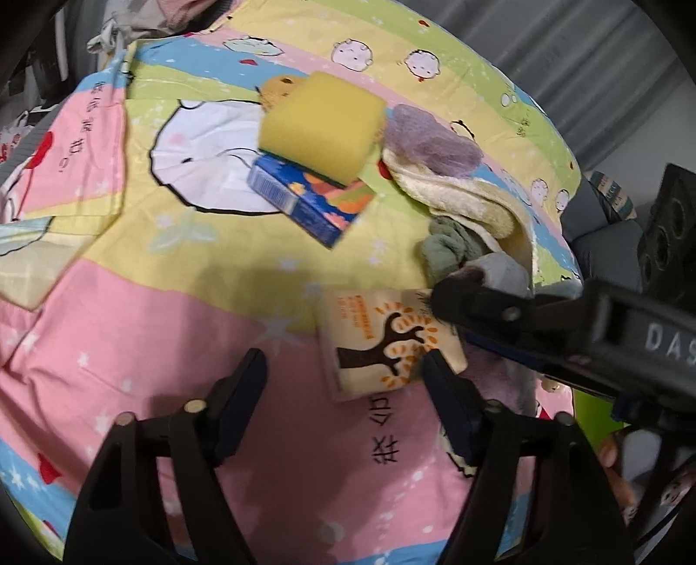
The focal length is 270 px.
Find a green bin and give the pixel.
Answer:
(596,409)

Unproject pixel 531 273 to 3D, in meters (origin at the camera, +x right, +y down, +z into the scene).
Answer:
(0.144, -0.010, 0.175)

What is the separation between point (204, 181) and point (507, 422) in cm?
19.3

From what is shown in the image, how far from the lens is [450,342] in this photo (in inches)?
5.20

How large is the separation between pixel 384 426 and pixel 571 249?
103.0 cm

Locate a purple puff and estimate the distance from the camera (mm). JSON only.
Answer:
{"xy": [431, 139], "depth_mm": 197}

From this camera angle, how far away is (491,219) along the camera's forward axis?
0.592 ft

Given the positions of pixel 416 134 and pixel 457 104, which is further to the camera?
pixel 457 104

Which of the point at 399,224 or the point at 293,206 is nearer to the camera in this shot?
the point at 293,206

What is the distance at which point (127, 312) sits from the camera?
0.09 metres

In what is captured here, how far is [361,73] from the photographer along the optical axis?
369mm

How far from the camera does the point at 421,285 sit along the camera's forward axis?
7.42 inches

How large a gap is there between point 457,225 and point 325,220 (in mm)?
112

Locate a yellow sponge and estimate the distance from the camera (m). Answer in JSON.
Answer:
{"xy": [322, 122], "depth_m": 0.132}

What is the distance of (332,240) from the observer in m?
0.16

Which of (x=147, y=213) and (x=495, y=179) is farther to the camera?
(x=495, y=179)

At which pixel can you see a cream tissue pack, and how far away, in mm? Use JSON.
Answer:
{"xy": [383, 343], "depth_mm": 121}

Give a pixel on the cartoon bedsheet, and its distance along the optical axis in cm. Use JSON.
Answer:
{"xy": [174, 348], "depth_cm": 9.8}

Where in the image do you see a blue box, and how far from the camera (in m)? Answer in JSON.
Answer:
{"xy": [309, 204], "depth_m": 0.147}

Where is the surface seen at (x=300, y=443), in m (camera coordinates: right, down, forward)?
(-0.022, 0.071, 0.105)

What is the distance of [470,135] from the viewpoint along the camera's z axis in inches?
18.48

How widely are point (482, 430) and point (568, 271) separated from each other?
573 mm

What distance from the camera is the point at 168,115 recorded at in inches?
5.60
